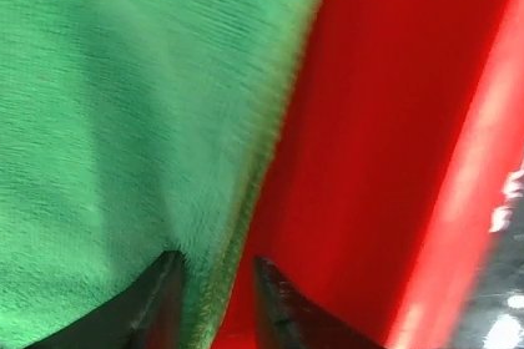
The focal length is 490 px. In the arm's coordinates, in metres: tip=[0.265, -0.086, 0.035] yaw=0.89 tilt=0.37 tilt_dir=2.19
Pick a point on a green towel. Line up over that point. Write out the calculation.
Green towel: pixel (54, 86)
Going straight down, the gripper lands at: (215, 269)
Error right in the picture ≈ -0.042 m
Error up in the picture ≈ 0.055 m
Picture right, in the arm's axes = (cos(yaw), sin(yaw)) = (cos(0.89), sin(0.89)) = (0.629, 0.777)
Picture up, in the arm's axes = (-sin(yaw), cos(yaw)) = (-0.777, 0.629)
Move = error right · picture right + error up · picture up = -0.042 · (0.629, 0.777) + 0.055 · (-0.777, 0.629) = (-0.069, 0.002) m
Goal = tip + move = (0.265, -0.086) + (-0.069, 0.002) = (0.196, -0.084) m
Distance to move = √((-0.069)² + 0.002²) = 0.069 m
Lined up before the move (within 0.02 m)? 0.069 ≥ 0.02, so no
